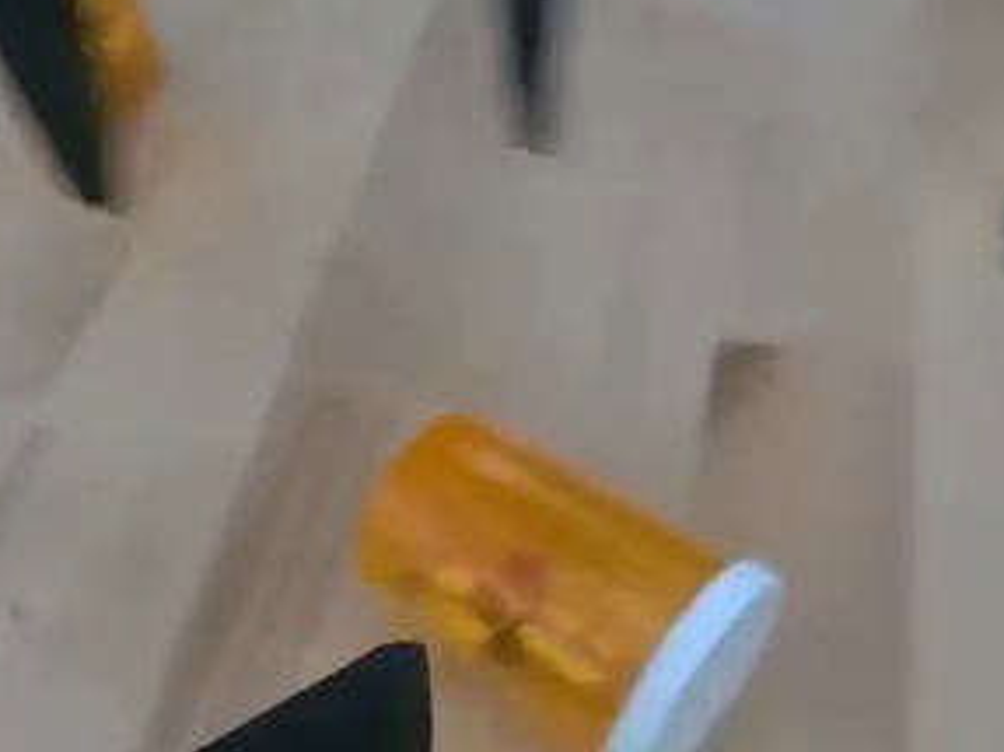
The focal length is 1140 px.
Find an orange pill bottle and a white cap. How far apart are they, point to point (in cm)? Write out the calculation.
Orange pill bottle: pixel (557, 589), depth ≈ 18.7 cm
White cap: pixel (704, 659), depth ≈ 17.4 cm
Gap across the image ≈ 2.6 cm
Depth gap = 18.7 − 17.4 = 1.3 cm
Distance = √(gap across the image² + depth gap²) = √(2.6² + 1.3²) = 2.9 cm
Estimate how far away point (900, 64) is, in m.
0.318
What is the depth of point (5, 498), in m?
0.229
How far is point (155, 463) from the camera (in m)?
0.235
